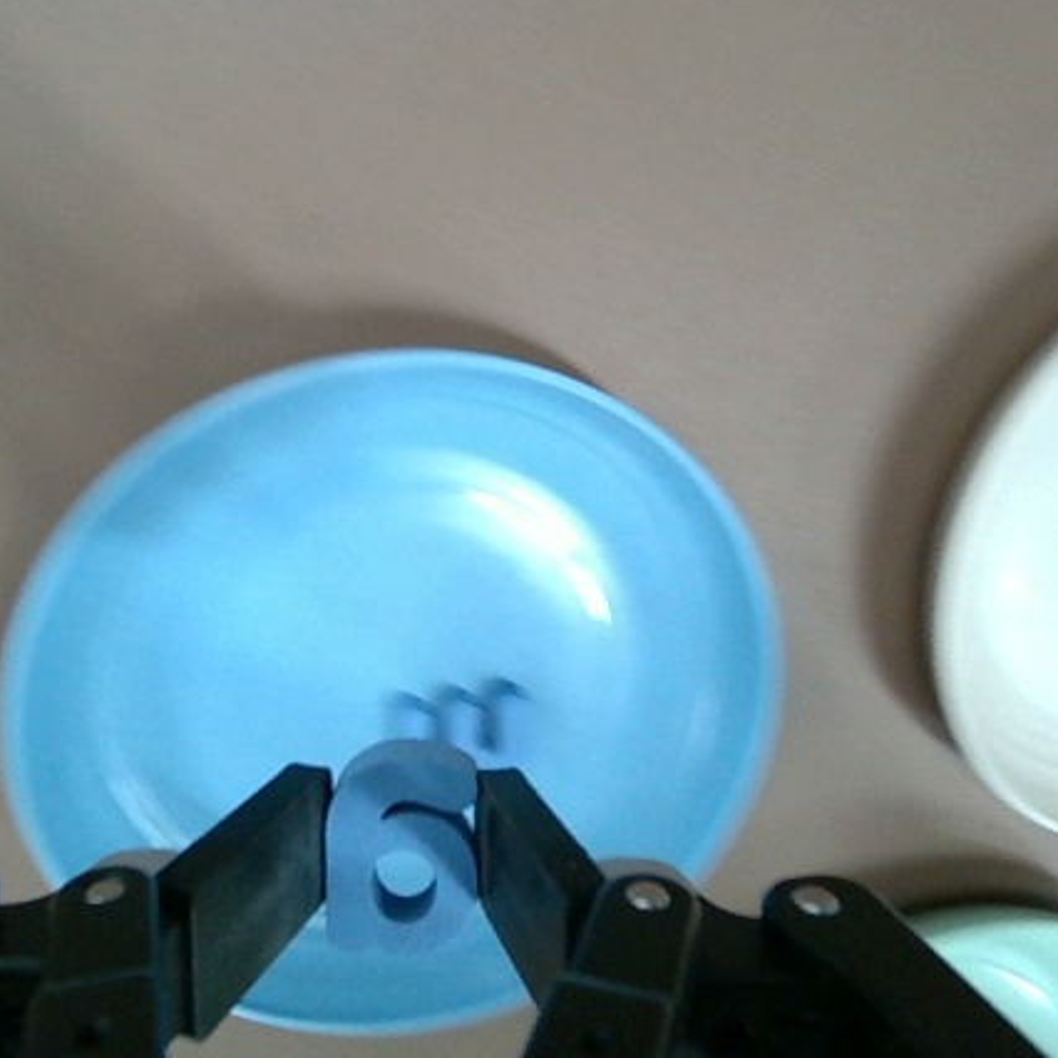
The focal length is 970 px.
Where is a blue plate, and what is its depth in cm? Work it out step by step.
Location: (361, 550)
Opposite edges: (13, 616), (773, 613)
Size in pixels = sqrt((773 - 13)^2 + (616 - 613)^2) = 760 px
Physical size ≈ 18.8 cm
Distance from the camera = focal length * physical size / size in pixels = 970 * 18.8 / 760 = 24.0 cm
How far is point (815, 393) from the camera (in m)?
0.267
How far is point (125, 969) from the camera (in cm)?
9.4
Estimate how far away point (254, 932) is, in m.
0.114
